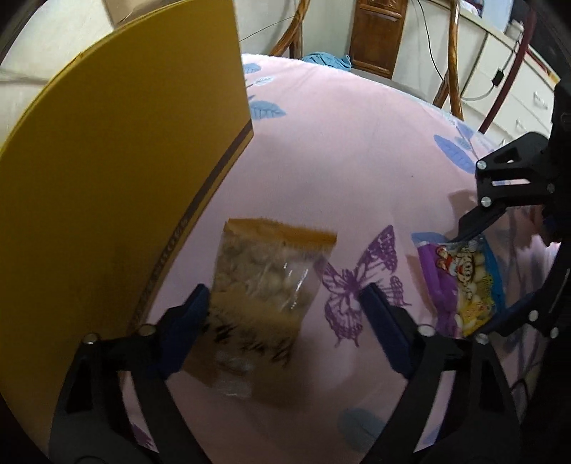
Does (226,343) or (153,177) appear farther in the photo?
(226,343)

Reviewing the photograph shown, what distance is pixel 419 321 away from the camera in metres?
0.11

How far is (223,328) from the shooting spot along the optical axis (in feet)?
0.36

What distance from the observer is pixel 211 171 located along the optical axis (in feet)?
0.42

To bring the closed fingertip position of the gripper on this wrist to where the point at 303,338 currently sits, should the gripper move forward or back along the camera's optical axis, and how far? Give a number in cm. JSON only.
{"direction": "back", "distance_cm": 2.3}

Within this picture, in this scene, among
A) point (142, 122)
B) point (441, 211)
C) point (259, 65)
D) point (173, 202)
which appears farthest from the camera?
point (259, 65)

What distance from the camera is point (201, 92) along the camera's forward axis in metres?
0.09

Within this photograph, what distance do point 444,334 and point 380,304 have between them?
6.7cm

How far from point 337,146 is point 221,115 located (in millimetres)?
91

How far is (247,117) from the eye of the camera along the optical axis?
5.54 inches

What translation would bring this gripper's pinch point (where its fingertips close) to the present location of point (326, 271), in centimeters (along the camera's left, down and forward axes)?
(-2.4, -0.9, -0.8)

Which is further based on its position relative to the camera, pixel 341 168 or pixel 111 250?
pixel 341 168

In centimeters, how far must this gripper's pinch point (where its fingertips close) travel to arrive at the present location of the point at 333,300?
3.2

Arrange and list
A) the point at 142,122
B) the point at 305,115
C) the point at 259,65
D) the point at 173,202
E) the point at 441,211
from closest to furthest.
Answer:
the point at 142,122 < the point at 173,202 < the point at 441,211 < the point at 305,115 < the point at 259,65

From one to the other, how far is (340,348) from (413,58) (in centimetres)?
96.0

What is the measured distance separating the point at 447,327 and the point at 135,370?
16.3cm

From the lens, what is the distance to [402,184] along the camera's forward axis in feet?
0.47

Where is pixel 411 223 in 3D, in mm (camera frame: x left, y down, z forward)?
(-86, -2, 132)

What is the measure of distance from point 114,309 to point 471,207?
25.6 cm

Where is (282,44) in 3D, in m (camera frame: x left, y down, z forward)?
(0.009, -0.536, 0.481)

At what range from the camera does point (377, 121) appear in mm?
171

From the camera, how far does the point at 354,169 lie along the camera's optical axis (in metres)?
0.15

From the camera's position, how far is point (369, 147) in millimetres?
159

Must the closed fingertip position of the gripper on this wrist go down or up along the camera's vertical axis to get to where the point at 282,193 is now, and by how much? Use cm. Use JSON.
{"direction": "up", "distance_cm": 5.7}

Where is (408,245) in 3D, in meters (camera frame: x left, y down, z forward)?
(-0.080, 0.012, 0.126)

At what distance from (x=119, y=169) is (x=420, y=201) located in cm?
17.9

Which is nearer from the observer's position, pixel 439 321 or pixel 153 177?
pixel 153 177
